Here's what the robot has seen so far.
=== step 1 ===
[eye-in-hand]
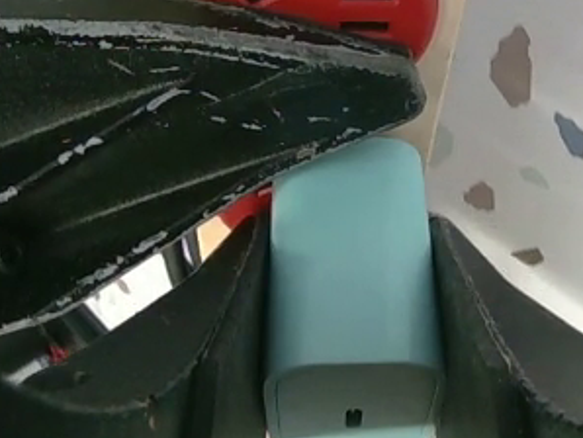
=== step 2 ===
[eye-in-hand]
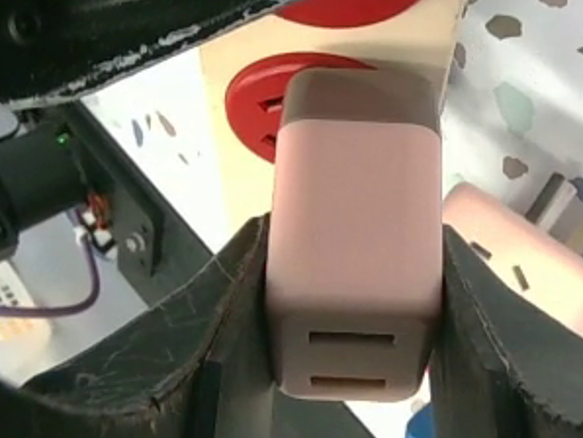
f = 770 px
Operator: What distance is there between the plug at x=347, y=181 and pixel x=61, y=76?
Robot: 4.4 centimetres
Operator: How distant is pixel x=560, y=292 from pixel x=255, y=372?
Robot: 12.5 centimetres
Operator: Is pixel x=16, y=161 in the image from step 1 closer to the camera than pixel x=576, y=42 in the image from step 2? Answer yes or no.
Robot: yes
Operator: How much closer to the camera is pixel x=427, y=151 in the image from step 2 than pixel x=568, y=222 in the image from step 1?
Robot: 7.0 centimetres
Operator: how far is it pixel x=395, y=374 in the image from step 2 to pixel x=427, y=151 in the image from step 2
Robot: 3.6 centimetres
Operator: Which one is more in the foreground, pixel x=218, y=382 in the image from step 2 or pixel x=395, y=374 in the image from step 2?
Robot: pixel x=218, y=382 in the image from step 2
